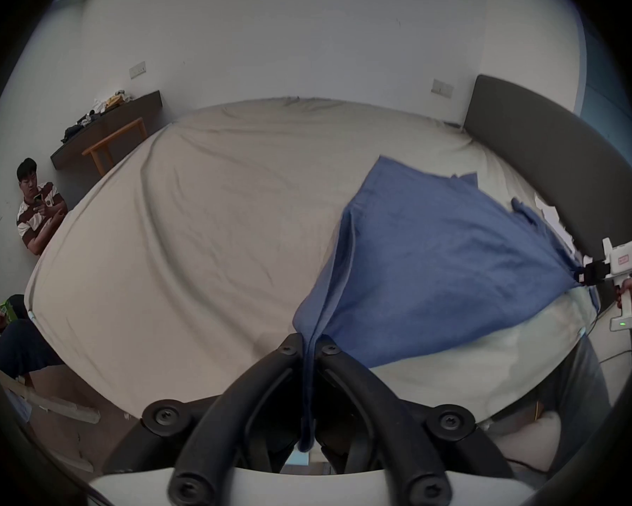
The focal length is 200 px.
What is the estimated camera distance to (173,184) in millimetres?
365

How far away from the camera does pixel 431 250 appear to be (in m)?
0.26

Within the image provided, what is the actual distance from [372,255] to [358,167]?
26.3 centimetres

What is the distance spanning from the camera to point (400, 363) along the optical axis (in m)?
0.17

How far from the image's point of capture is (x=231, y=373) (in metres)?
0.16

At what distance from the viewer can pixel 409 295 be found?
8.26 inches

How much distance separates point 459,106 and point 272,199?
5.303 feet

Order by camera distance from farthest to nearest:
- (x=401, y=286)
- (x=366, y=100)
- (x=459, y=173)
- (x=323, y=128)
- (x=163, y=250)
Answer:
(x=366, y=100) → (x=323, y=128) → (x=459, y=173) → (x=163, y=250) → (x=401, y=286)

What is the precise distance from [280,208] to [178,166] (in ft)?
1.19

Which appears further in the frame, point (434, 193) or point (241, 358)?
point (434, 193)

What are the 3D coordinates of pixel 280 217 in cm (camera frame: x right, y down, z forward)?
(-5.4, -5.4, 30.1)

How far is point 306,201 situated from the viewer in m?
0.33

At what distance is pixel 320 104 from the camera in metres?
0.89

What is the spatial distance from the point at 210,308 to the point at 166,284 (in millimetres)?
79

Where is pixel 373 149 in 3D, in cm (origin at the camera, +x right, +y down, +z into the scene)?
(16.2, -28.9, 50.0)

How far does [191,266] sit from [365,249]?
0.772 feet

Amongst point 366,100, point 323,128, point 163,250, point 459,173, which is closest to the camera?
point 163,250

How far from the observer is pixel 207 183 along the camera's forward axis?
14.24 inches

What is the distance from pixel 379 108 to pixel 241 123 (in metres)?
0.87

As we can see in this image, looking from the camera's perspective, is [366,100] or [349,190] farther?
[366,100]

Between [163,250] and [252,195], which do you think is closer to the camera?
[163,250]

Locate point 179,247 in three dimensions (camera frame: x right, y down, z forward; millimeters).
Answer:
(-204, -7, 254)

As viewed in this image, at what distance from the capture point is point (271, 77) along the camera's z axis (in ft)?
2.98
